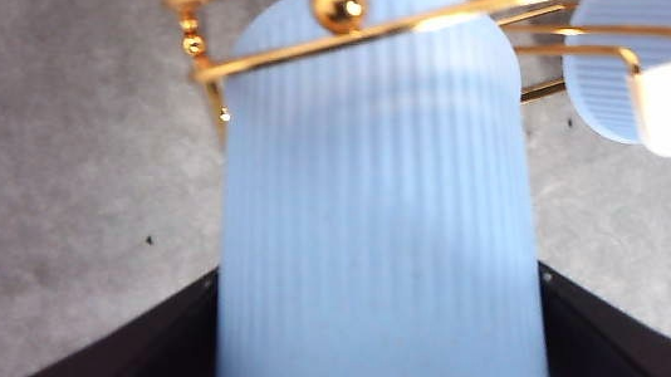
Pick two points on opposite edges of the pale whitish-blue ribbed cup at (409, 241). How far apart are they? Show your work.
True size ≈ 5.8 cm
Edge pixels: (224, 241), (533, 241)
Size in the image = 533 - 224 = 309 px
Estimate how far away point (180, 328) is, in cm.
10.2
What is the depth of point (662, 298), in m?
0.35
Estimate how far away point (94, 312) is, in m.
0.25
